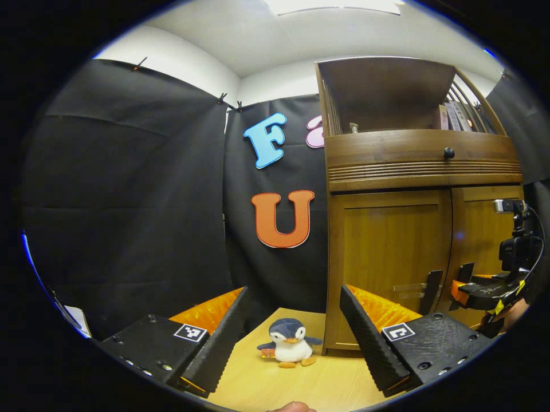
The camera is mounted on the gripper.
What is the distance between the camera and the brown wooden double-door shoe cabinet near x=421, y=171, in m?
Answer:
0.266m, roughly.
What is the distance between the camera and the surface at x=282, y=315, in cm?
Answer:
Roughly 72.8cm from the viewpoint.
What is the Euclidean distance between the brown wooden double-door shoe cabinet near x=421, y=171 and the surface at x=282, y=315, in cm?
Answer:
Somewhere around 85.7cm.
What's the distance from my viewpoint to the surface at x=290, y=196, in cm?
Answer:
80.1cm, roughly.
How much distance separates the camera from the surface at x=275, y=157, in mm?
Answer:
Approximately 866mm.
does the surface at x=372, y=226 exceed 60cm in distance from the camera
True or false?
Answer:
False.
